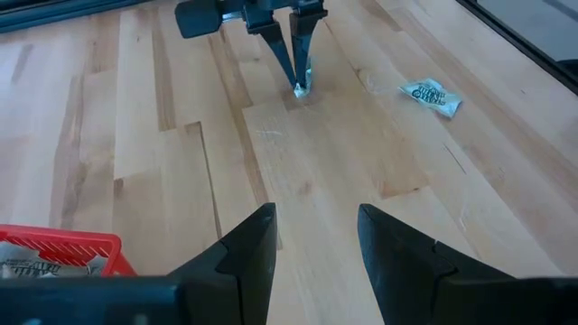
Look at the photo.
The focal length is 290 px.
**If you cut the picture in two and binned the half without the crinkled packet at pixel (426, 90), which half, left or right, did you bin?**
Left.

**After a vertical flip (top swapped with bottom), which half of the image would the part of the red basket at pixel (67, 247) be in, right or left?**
Left.

